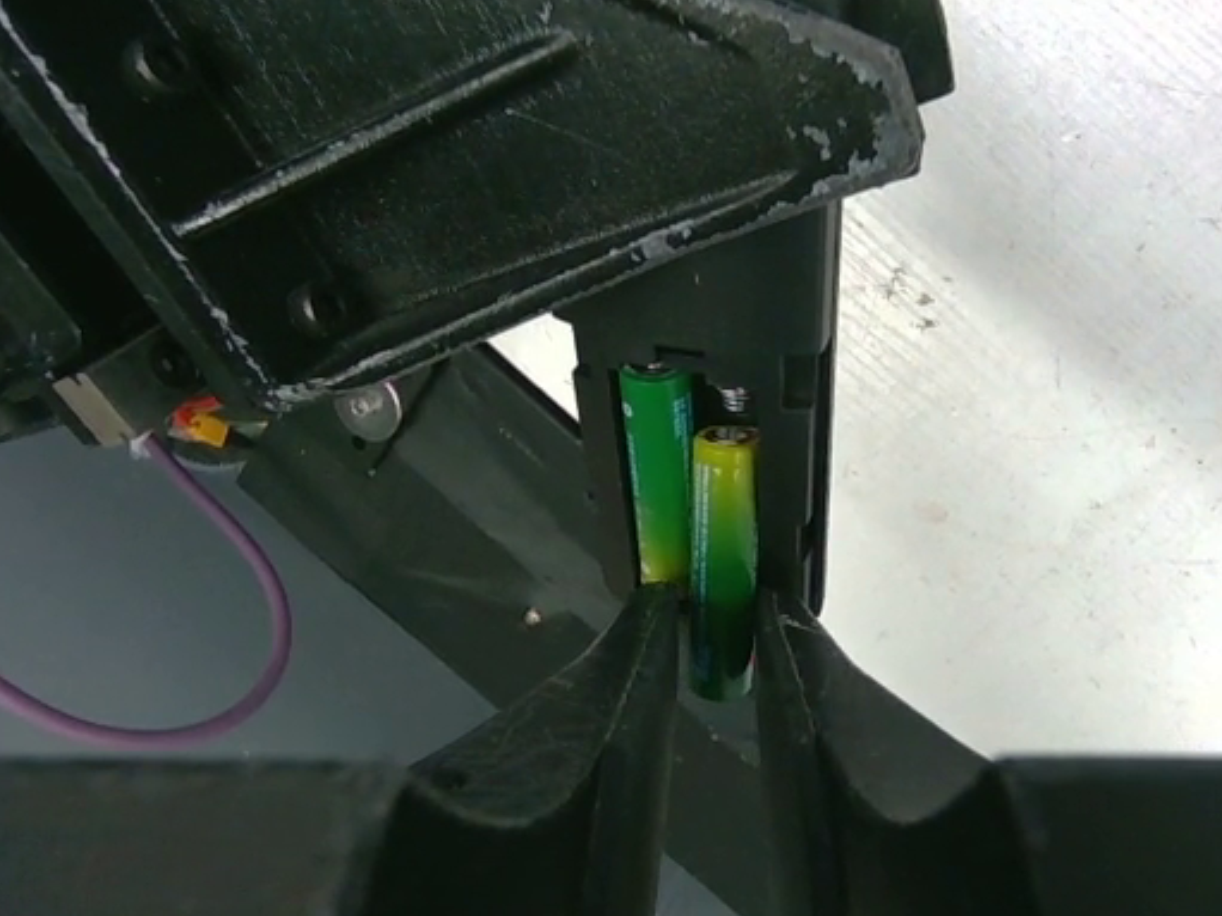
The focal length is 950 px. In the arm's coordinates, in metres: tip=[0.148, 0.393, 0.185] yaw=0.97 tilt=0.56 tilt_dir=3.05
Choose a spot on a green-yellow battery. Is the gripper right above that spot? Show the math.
Green-yellow battery: pixel (723, 584)
Spot straight below the gripper: (713, 598)
Error right in the picture ≈ 0.004 m
Error up in the picture ≈ 0.007 m
Picture right, in the arm's axes = (cos(yaw), sin(yaw)) = (cos(0.97), sin(0.97)) = (0.565, 0.825)
Picture up, in the arm's axes = (-sin(yaw), cos(yaw)) = (-0.825, 0.565)
Move = error right · picture right + error up · picture up = 0.004 · (0.565, 0.825) + 0.007 · (-0.825, 0.565) = (-0.004, 0.007) m
Target = tip + move = (0.148, 0.393) + (-0.004, 0.007) = (0.144, 0.400) m
Length of the move = √((-0.004)² + 0.007²) = 0.008 m
Lined up (within 0.02 m)? 0.008 < 0.02, so yes
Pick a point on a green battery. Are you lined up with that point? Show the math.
Green battery: pixel (654, 393)
Spot straight below the gripper: (713, 598)
Error right in the picture ≈ -0.005 m
Error up in the picture ≈ 0.036 m
Picture right, in the arm's axes = (cos(yaw), sin(yaw)) = (cos(0.97), sin(0.97)) = (0.565, 0.825)
Picture up, in the arm's axes = (-sin(yaw), cos(yaw)) = (-0.825, 0.565)
Move = error right · picture right + error up · picture up = -0.005 · (0.565, 0.825) + 0.036 · (-0.825, 0.565) = (-0.033, 0.016) m
Target = tip + move = (0.148, 0.393) + (-0.033, 0.016) = (0.115, 0.409) m
Length of the move = √((-0.033)² + 0.016²) = 0.037 m
Lined up (within 0.02 m)? 0.037 ≥ 0.02, so no
